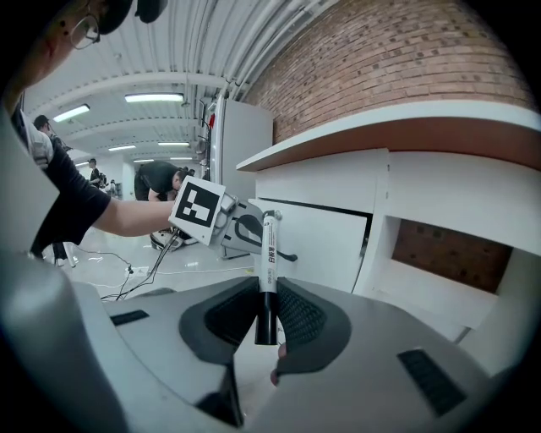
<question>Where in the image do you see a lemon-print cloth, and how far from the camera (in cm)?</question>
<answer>lemon-print cloth not visible</answer>
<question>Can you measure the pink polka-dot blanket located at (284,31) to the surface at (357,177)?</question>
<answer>not in this picture</answer>
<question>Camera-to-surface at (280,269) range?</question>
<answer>roughly 29.3 cm</answer>
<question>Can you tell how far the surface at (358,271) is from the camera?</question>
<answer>roughly 14.4 cm</answer>
